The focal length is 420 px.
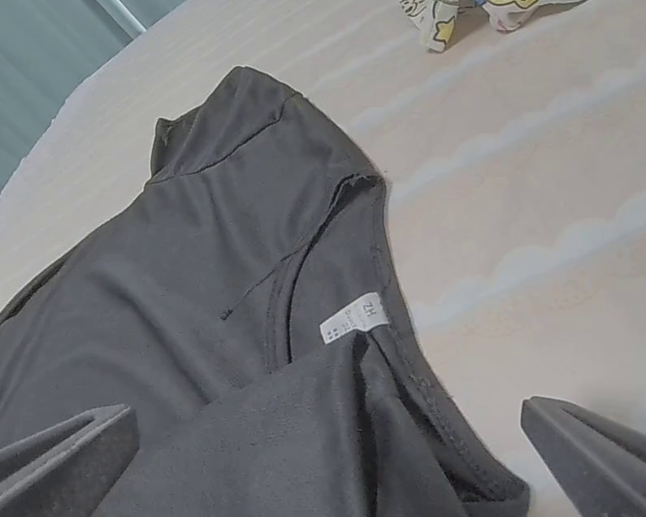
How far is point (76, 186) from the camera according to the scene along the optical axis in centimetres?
58.8

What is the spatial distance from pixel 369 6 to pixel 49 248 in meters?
0.497

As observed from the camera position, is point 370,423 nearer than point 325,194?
Yes

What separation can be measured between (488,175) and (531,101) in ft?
0.181

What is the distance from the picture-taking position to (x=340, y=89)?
0.318 meters

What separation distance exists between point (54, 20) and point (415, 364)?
6.507ft

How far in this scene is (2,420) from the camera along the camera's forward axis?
1.078ft

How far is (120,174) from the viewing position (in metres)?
0.497

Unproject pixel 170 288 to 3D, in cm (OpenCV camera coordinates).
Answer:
(-10.8, 2.3, 28.9)

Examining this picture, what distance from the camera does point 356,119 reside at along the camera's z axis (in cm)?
28.5

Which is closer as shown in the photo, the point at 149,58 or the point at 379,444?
the point at 379,444

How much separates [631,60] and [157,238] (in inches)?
14.00

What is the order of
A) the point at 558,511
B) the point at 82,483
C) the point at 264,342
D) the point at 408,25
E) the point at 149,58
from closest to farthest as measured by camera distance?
the point at 82,483 < the point at 558,511 < the point at 264,342 < the point at 408,25 < the point at 149,58

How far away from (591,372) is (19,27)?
7.020ft

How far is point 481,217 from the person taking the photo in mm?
193

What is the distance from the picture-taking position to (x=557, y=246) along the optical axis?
0.164m

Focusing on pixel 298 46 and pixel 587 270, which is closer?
pixel 587 270

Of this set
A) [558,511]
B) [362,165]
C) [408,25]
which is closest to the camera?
[558,511]

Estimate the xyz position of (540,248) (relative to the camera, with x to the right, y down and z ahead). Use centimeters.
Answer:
(9.3, -0.3, 16.8)

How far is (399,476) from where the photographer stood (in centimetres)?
14.3

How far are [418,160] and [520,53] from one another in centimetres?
10.1

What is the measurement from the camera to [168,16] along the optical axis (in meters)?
1.124

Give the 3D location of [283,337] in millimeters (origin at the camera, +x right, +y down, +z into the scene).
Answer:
(-20, 40, 213)
